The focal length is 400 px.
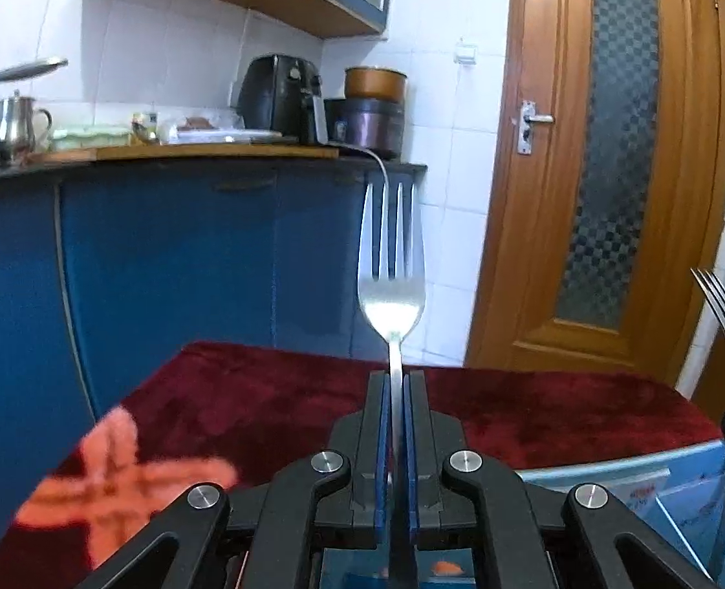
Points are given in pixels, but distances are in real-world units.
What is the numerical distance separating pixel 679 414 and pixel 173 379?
50.2 cm

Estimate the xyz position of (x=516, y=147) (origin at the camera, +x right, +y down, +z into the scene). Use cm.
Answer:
(49.2, -47.5, 116.0)

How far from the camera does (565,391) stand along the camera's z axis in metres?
0.361

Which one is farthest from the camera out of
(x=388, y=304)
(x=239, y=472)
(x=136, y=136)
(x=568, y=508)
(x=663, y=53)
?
(x=663, y=53)

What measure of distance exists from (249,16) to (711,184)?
168.8cm

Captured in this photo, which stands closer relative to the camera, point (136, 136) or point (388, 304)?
point (388, 304)

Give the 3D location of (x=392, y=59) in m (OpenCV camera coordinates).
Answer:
(0.099, -0.913, 1.361)

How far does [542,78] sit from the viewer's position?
3.457 feet

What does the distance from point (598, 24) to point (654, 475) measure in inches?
56.04

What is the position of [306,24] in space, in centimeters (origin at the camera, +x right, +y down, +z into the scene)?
(-23.6, -101.7, 125.4)

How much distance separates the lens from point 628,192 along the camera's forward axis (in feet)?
3.468

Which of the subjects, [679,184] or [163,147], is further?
[679,184]

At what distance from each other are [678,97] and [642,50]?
19.9cm

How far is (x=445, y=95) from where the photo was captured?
1306 millimetres

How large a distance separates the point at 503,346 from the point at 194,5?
5.118ft

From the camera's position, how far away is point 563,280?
1228 millimetres

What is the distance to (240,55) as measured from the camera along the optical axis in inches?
44.82

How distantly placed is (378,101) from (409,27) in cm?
41.8

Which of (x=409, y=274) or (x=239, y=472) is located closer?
(x=409, y=274)

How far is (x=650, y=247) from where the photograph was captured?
1.067 meters

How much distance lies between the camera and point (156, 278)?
593 millimetres

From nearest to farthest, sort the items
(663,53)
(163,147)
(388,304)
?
1. (388,304)
2. (163,147)
3. (663,53)

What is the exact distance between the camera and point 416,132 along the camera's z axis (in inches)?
55.23
